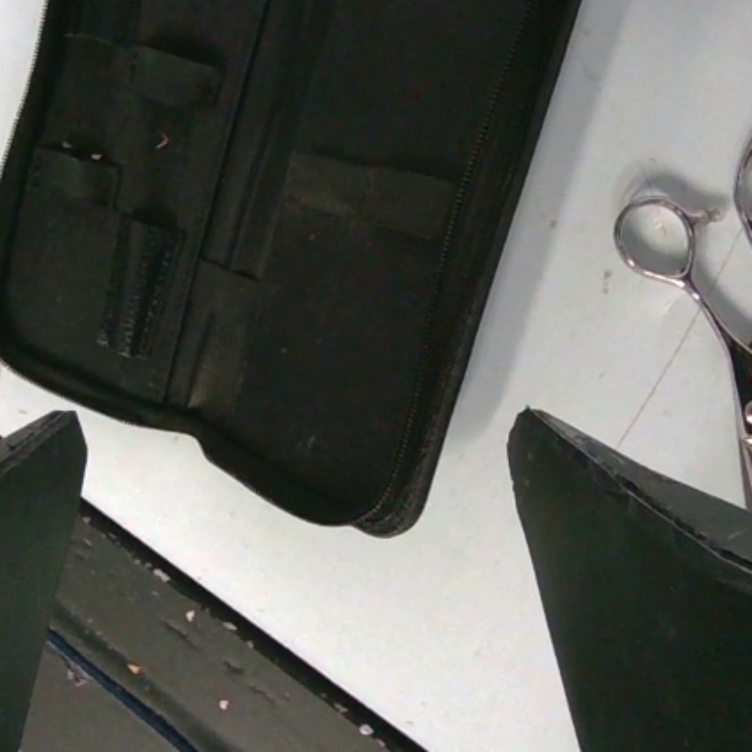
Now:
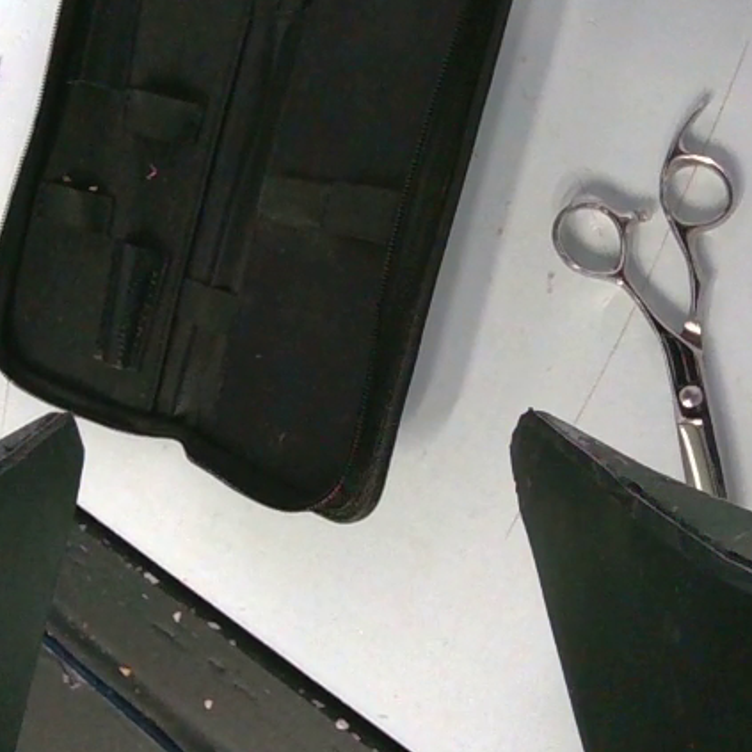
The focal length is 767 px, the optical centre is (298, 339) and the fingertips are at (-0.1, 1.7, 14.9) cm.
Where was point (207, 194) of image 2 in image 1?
[225, 169]
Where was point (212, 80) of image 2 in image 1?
[231, 40]
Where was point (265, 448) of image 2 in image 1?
[292, 451]
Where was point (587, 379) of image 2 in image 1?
[642, 388]
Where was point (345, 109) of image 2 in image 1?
[389, 82]
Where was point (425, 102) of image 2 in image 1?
[487, 82]
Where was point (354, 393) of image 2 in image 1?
[399, 402]
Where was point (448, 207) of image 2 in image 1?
[509, 201]
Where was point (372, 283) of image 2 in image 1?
[421, 282]
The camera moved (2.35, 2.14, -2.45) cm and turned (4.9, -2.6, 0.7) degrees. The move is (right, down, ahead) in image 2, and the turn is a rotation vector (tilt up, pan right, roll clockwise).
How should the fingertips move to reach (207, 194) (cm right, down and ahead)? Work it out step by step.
Match in image 1: (225, 169)
Lens distortion: small
Without the rotation = (225, 169) rotated by (-4.9, 2.6, -0.7) degrees = (259, 238)
Disparity in x = 259 - 207 = 52 px
Pixels from centre = 259 - 298 = -39 px
Depth = (focal length * move right - pixels from centre * move ahead) / disparity = (767 * 2.35 - (-39) * (-2.45)) / 52 = (1802.45 - 95.55) / 52 = 1706.9 / 52 = 32.8 cm
Right of the camera = (x - centre x) * depth / focal length = (207 - 298) * 32.8 / 767 = -3.9 cm
Down from the camera = (y - centre y) * depth / focal length = (194 - 339) * 32.8 / 767 = -6.2 cm
From the fingertips = (right, down, depth) - fingertips = (-3.9, -6.2, 32.8) - (-0.1, 1.7, 14.9) = (-3.8, -7.9, 17.9) cm
Would closing now pinch that exact spot? no
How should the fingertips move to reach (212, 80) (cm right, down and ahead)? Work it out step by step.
Match in image 1: (231, 40)
Lens distortion: small
Without the rotation = (231, 40) rotated by (-4.9, 2.6, -0.7) degrees = (264, 115)
Disparity in x = 264 - 212 = 52 px
Pixels from centre = 264 - 298 = -34 px
Depth = (focal length * move right - pixels from centre * move ahead) / disparity = (767 * 2.35 - (-34) * (-2.45)) / 52 = (1802.45 - 83.3) / 52 = 1719.15 / 52 = 33.1 cm
Right of the camera = (x - centre x) * depth / focal length = (212 - 298) * 33.1 / 767 = -3.7 cm
Down from the camera = (y - centre y) * depth / focal length = (80 - 339) * 33.1 / 767 = -11.2 cm
From the fingertips = (right, down, depth) - fingertips = (-3.7, -11.2, 33.1) - (-0.1, 1.7, 14.9) = (-3.6, -12.9, 18.2) cm
Would closing now pinch that exact spot? no
